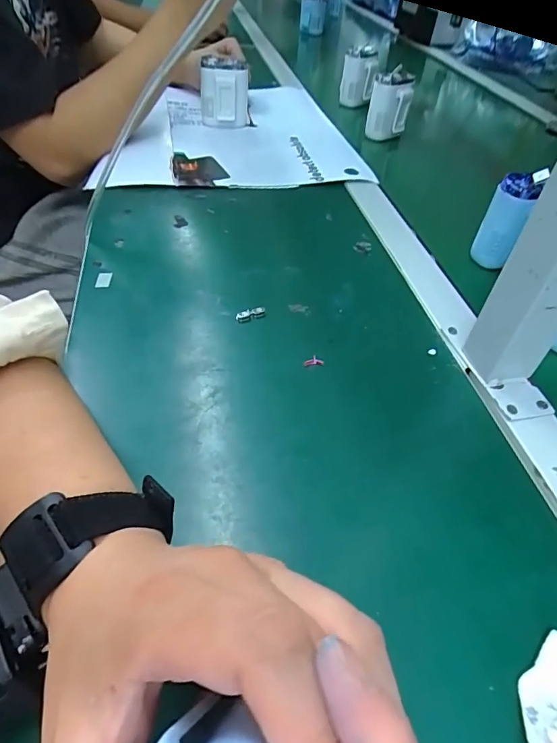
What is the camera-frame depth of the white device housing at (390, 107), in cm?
64.5
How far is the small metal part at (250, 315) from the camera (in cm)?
37.0
